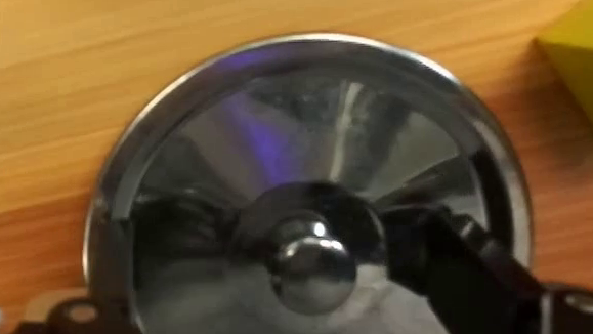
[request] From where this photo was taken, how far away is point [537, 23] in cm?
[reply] 16.3 cm or so.
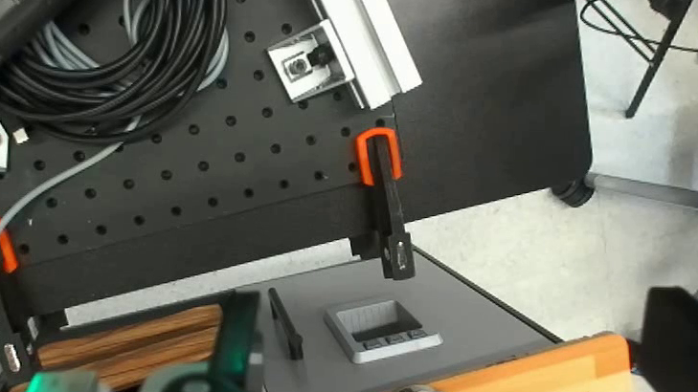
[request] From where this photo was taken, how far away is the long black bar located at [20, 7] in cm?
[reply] 42.5 cm or so.
